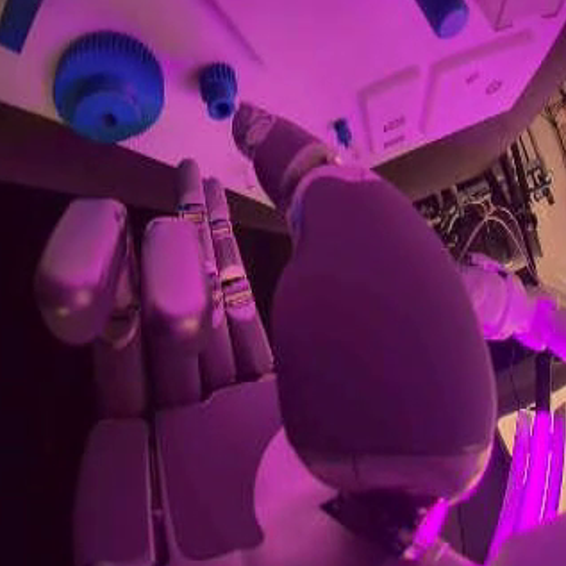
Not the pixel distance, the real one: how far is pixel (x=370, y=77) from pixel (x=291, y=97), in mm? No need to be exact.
Close to 63 mm.
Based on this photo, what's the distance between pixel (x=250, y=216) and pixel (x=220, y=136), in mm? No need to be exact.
~214 mm
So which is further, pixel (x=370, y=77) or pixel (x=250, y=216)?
It's pixel (x=250, y=216).
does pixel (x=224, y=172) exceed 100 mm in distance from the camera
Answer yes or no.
Yes
